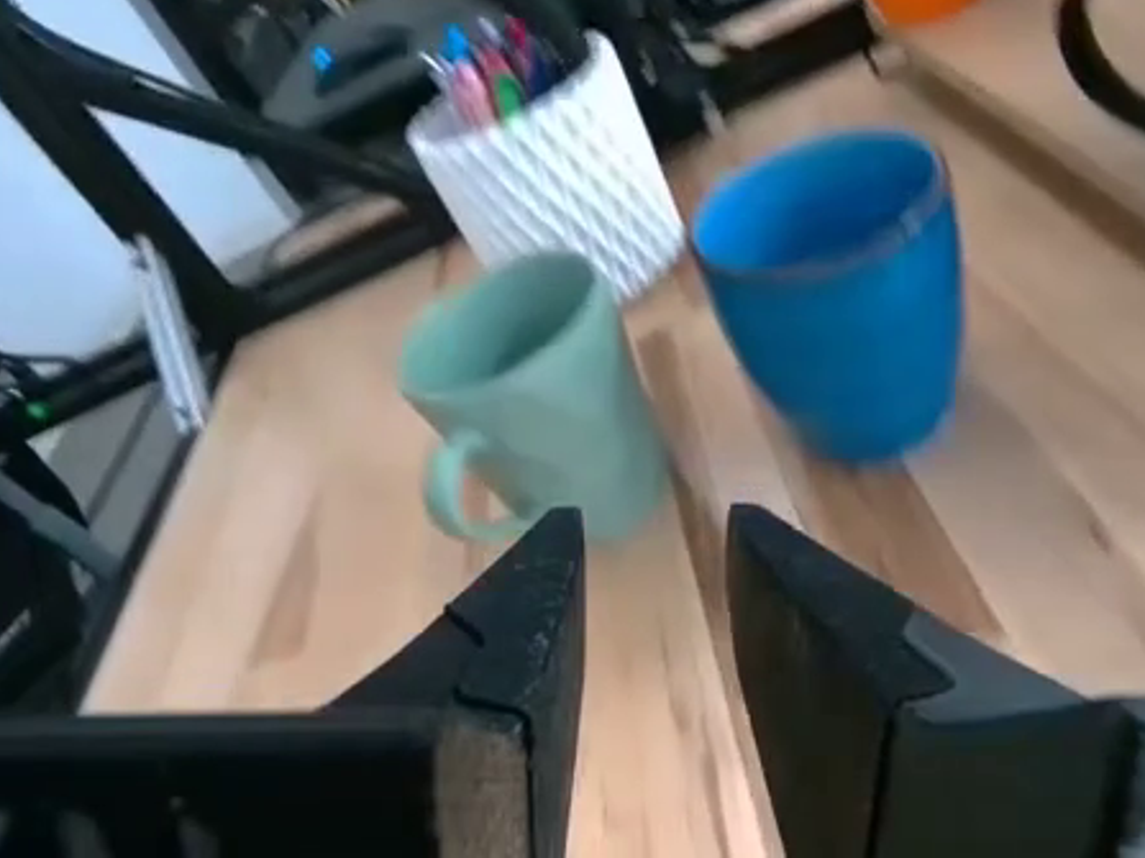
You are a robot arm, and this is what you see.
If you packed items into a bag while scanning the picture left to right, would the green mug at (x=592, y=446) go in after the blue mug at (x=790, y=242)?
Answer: no
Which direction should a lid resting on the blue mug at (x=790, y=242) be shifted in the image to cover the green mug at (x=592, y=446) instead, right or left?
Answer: left
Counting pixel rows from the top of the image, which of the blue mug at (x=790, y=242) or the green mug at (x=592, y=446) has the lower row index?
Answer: the blue mug
